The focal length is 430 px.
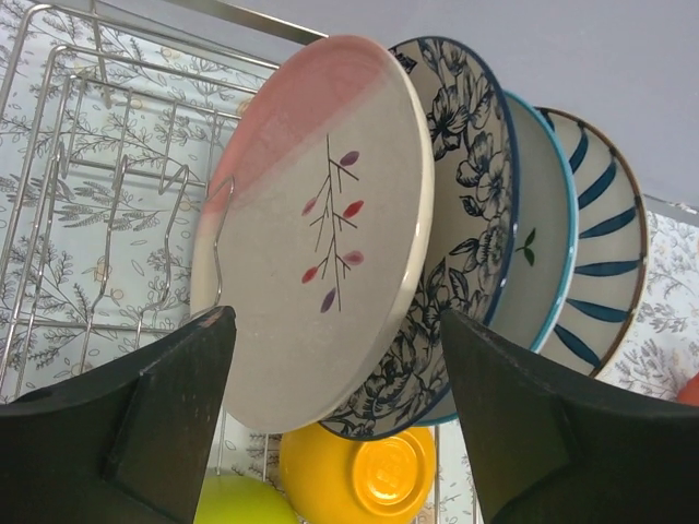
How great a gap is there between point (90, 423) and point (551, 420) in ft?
0.24

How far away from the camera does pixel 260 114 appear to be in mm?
275

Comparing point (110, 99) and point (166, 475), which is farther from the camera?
point (110, 99)

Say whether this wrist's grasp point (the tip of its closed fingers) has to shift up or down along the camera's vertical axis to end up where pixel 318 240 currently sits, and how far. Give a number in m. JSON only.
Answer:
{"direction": "up", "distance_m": 0.030}

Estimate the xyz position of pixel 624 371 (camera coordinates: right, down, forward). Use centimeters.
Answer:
(31.2, 11.7, 46.7)

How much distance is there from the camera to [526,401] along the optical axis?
8.1 centimetres

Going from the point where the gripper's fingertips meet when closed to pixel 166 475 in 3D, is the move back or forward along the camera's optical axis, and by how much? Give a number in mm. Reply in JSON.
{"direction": "back", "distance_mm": 56}

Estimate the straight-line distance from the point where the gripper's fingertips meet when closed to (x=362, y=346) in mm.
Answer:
21

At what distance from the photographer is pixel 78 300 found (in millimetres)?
289

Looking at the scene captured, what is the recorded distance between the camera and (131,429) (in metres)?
0.08

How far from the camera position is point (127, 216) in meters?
0.31

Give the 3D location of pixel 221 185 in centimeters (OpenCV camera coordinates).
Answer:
(-8.2, -5.5, 29.3)

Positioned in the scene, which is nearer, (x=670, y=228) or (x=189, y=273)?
(x=189, y=273)

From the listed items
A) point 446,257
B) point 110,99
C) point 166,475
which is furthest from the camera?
point 110,99

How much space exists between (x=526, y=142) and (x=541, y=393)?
170mm

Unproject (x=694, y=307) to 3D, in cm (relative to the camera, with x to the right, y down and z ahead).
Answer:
(44.7, 5.2, 53.6)

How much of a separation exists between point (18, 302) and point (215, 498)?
16.5cm

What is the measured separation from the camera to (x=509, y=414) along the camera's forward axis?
0.09 m

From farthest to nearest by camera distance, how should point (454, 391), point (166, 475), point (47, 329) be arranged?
1. point (47, 329)
2. point (454, 391)
3. point (166, 475)

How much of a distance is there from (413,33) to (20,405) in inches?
14.90

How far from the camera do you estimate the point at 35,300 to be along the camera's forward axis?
0.28m

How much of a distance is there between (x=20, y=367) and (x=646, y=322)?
60.6 cm

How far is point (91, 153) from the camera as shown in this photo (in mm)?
311

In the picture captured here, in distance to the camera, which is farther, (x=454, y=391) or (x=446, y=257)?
(x=446, y=257)

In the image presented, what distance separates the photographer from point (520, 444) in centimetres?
8.4

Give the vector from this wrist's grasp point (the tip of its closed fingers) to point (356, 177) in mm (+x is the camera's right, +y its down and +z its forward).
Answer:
(8, -58, 44)

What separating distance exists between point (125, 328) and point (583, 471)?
11.74 inches
